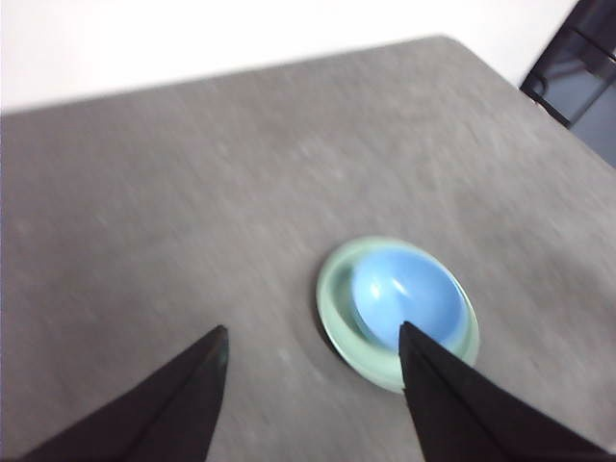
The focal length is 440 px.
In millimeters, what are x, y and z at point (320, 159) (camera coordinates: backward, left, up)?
(-689, -8, 114)

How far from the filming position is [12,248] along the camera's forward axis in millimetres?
478

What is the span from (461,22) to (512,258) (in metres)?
0.673

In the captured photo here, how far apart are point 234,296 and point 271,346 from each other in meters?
0.074

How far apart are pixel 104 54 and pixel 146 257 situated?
302 mm

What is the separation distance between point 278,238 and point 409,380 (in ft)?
1.550

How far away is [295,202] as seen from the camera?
2.036 feet

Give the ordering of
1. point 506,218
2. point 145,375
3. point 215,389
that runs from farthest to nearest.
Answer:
point 506,218, point 145,375, point 215,389

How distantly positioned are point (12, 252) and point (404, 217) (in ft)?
1.641

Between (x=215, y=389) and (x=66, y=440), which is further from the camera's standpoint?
(x=215, y=389)

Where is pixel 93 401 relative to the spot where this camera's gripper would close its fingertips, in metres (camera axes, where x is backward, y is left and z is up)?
(-0.288, 0.208, -0.130)

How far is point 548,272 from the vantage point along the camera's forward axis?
66.5 centimetres

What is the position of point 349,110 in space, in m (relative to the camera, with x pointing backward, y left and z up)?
(-0.788, -0.062, 0.219)

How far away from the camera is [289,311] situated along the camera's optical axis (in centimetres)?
51.6

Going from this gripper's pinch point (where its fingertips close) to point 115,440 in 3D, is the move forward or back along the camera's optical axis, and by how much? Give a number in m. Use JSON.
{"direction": "back", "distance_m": 0.052}

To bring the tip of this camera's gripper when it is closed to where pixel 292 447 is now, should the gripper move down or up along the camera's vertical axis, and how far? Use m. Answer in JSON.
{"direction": "down", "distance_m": 0.180}

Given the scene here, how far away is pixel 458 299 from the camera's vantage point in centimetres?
52.7

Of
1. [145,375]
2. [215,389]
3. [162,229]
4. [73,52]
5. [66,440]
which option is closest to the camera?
[66,440]

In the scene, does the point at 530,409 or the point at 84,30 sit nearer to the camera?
the point at 530,409

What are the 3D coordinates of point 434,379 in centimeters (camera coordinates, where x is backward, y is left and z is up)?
(-9.2, -2.5, -3.1)

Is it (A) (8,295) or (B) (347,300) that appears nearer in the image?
(A) (8,295)

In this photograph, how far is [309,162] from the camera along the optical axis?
0.679 meters

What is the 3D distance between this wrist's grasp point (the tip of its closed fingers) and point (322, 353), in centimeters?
38.8

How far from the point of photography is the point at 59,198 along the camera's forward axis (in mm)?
528

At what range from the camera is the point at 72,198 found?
0.533m

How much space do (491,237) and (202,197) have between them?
0.437m

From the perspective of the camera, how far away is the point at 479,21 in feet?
3.602
